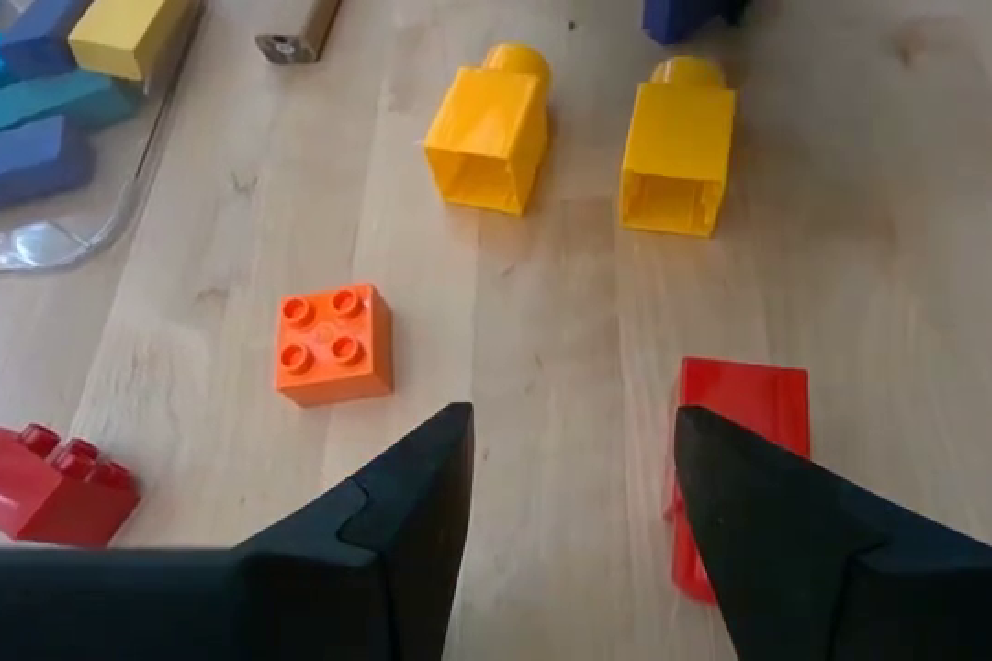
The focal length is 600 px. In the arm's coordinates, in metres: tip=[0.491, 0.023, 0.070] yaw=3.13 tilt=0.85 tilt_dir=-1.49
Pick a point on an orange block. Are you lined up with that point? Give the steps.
Orange block: pixel (335, 344)
Where the gripper would land if lowered vertically: (584, 518)
Gap right in the image ≈ -0.072 m
Gap up in the image ≈ 0.049 m
Image right, in the arm's axes = (cos(yaw), sin(yaw)) = (cos(3.13), sin(3.13)) = (-1.000, 0.012)
Image up, in the arm's axes = (-sin(yaw), cos(yaw)) = (-0.012, -1.000)
Move = gap right × image right + gap up × image up = -0.072 × (-1.000, 0.012) + 0.049 × (-0.012, -1.000) = (0.071, -0.050) m
New position = tip + move = (0.491, 0.023) + (0.071, -0.050) = (0.562, -0.027) m
Length of the move = √(0.071² + (-0.050)²) = 0.087 m
Lined up (within 0.02 m)? 0.087 ≥ 0.02, so no
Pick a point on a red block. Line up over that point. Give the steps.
Red block: pixel (759, 395)
Where the gripper would land if lowered vertically: (584, 518)
Gap right in the image ≈ 0.046 m
Gap up in the image ≈ 0.023 m
Image right, in the arm's axes = (cos(yaw), sin(yaw)) = (cos(3.13), sin(3.13)) = (-1.000, 0.012)
Image up, in the arm's axes = (-sin(yaw), cos(yaw)) = (-0.012, -1.000)
Move = gap right × image right + gap up × image up = 0.046 × (-1.000, 0.012) + 0.023 × (-0.012, -1.000) = (-0.046, -0.022) m
New position = tip + move = (0.491, 0.023) + (-0.046, -0.022) = (0.445, 0.001) m
Length of the move = √((-0.046)² + (-0.022)²) = 0.051 m
Lined up already (within 0.02 m)? 0.051 ≥ 0.02, so no
